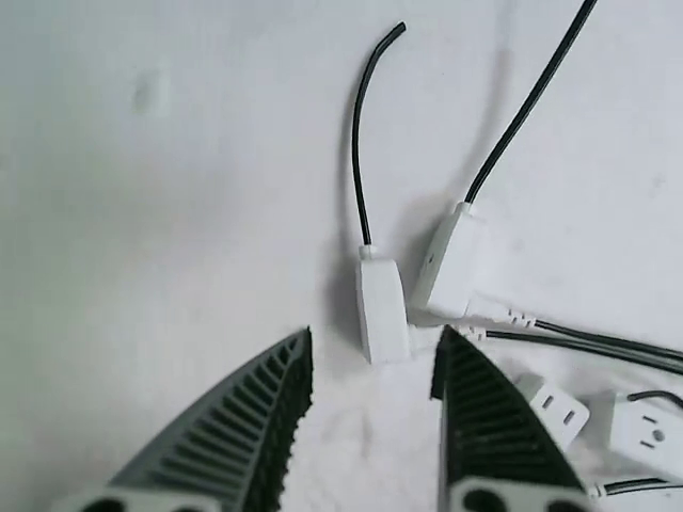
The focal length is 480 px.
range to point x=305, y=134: 0.255 metres
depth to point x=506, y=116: 0.257 metres
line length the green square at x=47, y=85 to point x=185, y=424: not in the image
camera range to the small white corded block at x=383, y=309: 0.219 metres
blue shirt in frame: no
